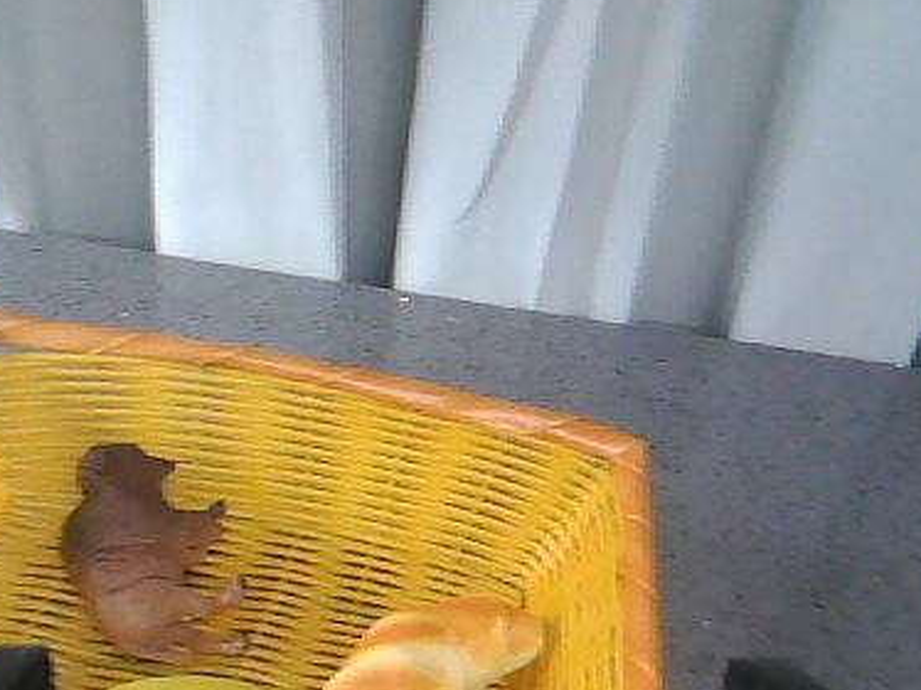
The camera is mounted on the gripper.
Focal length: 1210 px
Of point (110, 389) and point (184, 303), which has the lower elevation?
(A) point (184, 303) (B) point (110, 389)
(A) point (184, 303)
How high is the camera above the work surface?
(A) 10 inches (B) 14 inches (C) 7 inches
(B) 14 inches
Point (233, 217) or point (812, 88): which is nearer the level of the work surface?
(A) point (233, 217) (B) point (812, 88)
(A) point (233, 217)
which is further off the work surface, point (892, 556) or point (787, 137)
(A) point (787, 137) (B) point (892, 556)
(A) point (787, 137)
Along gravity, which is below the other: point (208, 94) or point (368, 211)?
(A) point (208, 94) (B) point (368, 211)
(B) point (368, 211)
